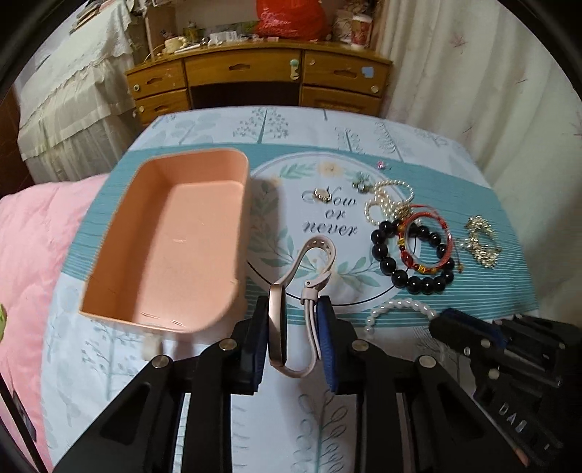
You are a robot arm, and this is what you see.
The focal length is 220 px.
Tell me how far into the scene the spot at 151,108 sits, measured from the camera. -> It's roughly 78.5 cm from the lens.
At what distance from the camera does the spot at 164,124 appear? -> 32.9 cm or so.
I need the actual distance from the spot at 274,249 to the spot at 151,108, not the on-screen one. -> My estimate is 111.9 cm.
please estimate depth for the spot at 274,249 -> Maybe 19.9 cm.
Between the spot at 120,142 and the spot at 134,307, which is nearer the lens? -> The spot at 134,307 is closer to the camera.
